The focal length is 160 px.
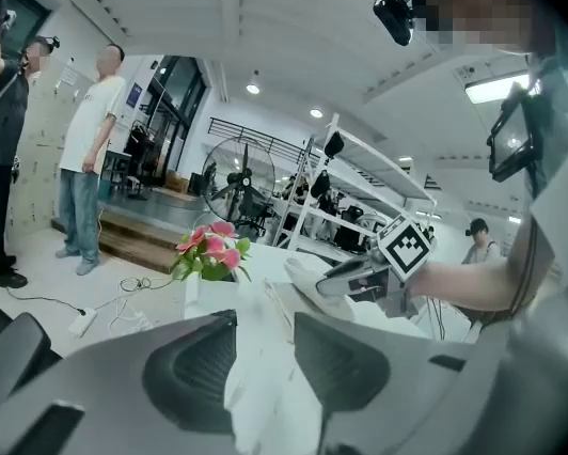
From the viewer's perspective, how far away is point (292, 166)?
23.830ft

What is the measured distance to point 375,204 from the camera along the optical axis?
2141 mm

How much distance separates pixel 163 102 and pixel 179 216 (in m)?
3.667

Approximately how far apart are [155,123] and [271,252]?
509.9 cm

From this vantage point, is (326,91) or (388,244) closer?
(388,244)

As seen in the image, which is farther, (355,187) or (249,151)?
(355,187)

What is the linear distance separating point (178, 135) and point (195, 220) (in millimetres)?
4638

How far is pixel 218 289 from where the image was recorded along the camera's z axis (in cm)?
25.1

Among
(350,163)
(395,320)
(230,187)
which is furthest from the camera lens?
(350,163)

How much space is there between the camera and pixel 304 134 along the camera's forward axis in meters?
6.970

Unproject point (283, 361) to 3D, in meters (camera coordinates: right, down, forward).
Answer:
(0.004, 0.202, 0.199)

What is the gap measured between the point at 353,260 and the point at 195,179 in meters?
6.656

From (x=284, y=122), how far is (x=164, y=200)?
245.28 inches

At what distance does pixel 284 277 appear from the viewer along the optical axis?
50.9 cm

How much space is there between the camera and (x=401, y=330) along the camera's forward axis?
0.408m

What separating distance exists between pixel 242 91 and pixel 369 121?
19.798ft

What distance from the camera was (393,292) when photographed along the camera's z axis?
8.50 inches

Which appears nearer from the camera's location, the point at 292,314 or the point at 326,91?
the point at 292,314

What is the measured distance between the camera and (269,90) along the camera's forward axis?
516.6cm

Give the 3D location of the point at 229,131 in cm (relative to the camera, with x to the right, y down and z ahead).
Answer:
(-233.5, -429.1, 633.9)

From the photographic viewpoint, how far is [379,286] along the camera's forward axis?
237mm

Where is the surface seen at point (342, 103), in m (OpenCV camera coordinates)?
(0.866, -1.770, 1.963)

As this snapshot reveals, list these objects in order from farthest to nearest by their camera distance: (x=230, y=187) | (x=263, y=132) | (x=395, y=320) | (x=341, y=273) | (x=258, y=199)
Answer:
1. (x=263, y=132)
2. (x=258, y=199)
3. (x=230, y=187)
4. (x=395, y=320)
5. (x=341, y=273)
